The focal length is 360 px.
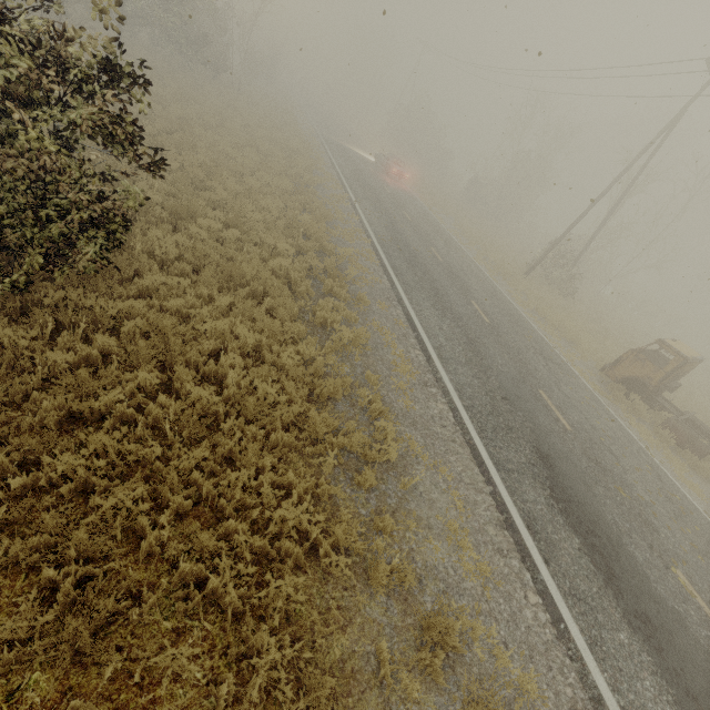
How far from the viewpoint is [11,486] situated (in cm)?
392

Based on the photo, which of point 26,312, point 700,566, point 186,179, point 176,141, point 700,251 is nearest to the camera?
point 26,312

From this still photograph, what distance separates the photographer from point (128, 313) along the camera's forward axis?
658 centimetres

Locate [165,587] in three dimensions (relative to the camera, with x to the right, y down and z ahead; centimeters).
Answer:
(-215, 265, 404)

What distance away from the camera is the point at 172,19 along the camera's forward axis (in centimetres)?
2066

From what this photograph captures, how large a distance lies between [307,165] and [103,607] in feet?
68.5

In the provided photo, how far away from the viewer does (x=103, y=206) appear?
5094 millimetres

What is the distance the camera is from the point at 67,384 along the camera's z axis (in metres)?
5.34

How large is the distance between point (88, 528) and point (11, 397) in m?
2.50

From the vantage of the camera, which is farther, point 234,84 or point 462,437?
point 234,84

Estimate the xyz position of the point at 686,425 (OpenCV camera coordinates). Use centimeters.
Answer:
(1190, 253, 1276)

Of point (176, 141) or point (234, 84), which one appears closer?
point (176, 141)

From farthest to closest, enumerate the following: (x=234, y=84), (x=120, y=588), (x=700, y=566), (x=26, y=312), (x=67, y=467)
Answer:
(x=234, y=84) → (x=700, y=566) → (x=26, y=312) → (x=67, y=467) → (x=120, y=588)

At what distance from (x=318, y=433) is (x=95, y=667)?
148 inches

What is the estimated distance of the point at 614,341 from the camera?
65.7ft

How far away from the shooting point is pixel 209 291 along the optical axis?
809 cm

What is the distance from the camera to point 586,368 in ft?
49.2

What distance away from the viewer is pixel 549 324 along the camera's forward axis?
686 inches

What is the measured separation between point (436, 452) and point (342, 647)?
3.88 m

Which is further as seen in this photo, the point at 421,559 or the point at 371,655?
the point at 421,559
